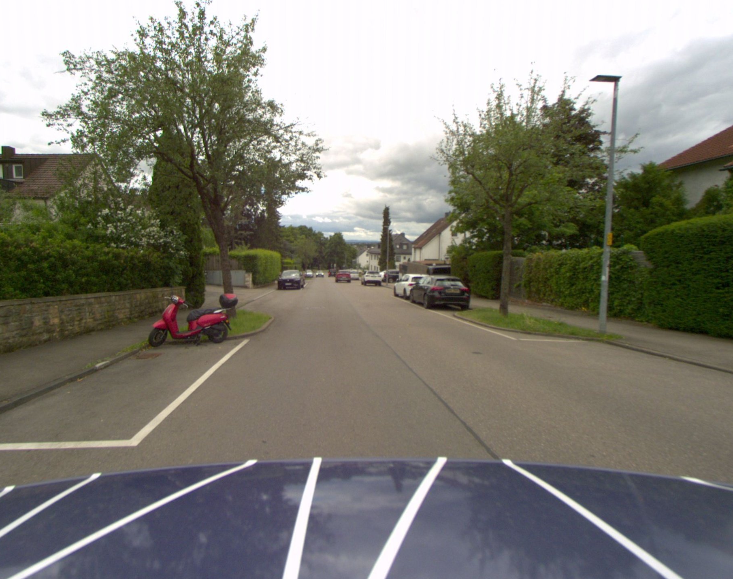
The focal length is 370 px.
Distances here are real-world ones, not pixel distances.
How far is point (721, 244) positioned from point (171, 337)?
11846mm

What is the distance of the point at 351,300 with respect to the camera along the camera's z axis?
70.2 feet

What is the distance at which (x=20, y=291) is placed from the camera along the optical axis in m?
6.48

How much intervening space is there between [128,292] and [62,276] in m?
3.11

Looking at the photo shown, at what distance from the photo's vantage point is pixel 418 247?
200ft

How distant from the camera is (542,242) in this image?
90.6ft

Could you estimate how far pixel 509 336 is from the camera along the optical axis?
1039cm

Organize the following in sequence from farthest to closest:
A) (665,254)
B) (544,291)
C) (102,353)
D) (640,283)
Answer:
(544,291) > (640,283) > (665,254) > (102,353)

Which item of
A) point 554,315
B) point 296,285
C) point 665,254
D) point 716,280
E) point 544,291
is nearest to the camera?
point 716,280

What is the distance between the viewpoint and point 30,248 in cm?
659

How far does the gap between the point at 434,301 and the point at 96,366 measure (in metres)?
12.0

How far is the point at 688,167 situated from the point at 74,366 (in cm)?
2675

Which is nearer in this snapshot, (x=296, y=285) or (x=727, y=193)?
(x=727, y=193)

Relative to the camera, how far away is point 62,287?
23.9 feet

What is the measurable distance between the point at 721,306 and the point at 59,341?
560 inches

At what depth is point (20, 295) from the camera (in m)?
6.59

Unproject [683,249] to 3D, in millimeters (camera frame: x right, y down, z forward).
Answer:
(7301, -968, 9743)

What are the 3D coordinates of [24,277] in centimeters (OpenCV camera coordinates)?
(-700, -23, 662)

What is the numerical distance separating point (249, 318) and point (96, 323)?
4.49 meters

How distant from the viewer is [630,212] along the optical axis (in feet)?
68.5

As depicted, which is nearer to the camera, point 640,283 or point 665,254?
point 665,254

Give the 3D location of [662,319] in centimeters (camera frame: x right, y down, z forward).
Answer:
(732, 72, 1046)
